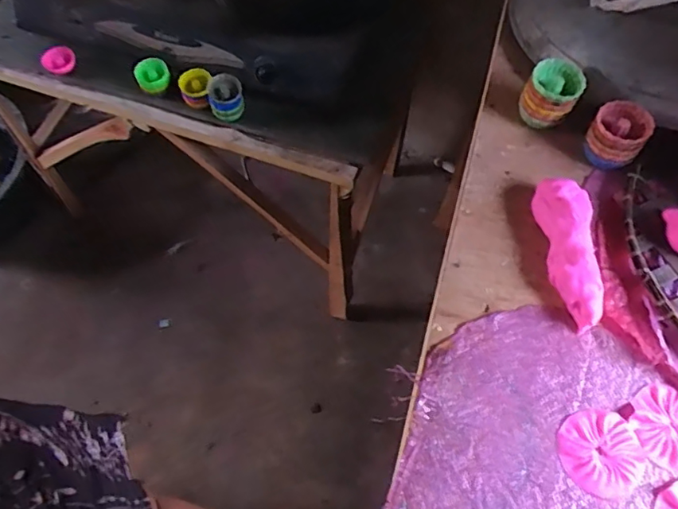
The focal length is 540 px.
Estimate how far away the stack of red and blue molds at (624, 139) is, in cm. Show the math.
Edge pixels: (585, 134), (653, 134)
Real size ≈ 8.1 cm
Apparent size = 653 − 585 = 68 px
Distance = focal length × real size ÷ apparent size = 540 × 8.1 ÷ 68 = 64.3 cm
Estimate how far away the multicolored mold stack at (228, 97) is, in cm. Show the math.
Edge pixels: (226, 73), (226, 122)
Real size ≈ 9.4 cm
Apparent size = 122 − 73 = 49 px
Distance = focal length × real size ÷ apparent size = 540 × 9.4 ÷ 49 = 103.6 cm
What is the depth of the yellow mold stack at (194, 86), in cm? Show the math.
Edge pixels: (195, 67), (195, 109)
Real size ≈ 8.0 cm
Apparent size = 109 − 67 = 42 px
Distance = focal length × real size ÷ apparent size = 540 × 8.0 ÷ 42 = 102.9 cm
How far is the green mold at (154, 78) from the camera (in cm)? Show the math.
Edge pixels: (133, 74), (171, 74)
Real size ≈ 7.4 cm
Apparent size = 171 − 133 = 38 px
Distance = focal length × real size ÷ apparent size = 540 × 7.4 ÷ 38 = 105.2 cm
